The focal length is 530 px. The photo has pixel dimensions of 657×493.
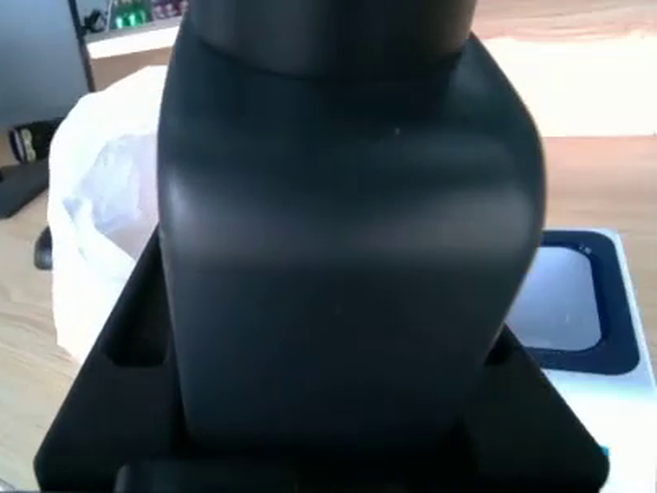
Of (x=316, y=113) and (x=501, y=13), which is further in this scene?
(x=501, y=13)

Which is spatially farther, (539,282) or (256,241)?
(539,282)

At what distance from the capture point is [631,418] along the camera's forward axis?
20.9 centimetres

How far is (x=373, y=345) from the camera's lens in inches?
2.45

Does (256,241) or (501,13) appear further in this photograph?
(501,13)

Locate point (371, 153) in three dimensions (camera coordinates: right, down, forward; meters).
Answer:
(0.004, -0.009, 0.051)

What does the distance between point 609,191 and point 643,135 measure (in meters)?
0.112

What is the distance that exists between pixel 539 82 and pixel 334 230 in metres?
0.561

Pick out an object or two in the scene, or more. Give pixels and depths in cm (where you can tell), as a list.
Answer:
- bottle [119, 13]
- scanner [579, 318]: 24.1 cm

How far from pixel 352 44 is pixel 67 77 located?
2.304ft

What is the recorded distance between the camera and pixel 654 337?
323mm

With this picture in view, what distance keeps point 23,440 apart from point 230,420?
1.066ft

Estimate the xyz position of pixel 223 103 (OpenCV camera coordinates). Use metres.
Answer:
(-0.011, -0.014, 0.052)

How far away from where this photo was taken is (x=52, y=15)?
2.018 feet

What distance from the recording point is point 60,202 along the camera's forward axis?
399 millimetres

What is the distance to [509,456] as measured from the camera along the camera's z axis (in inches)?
2.93

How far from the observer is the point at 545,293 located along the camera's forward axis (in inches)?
10.22

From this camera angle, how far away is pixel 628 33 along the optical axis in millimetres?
498
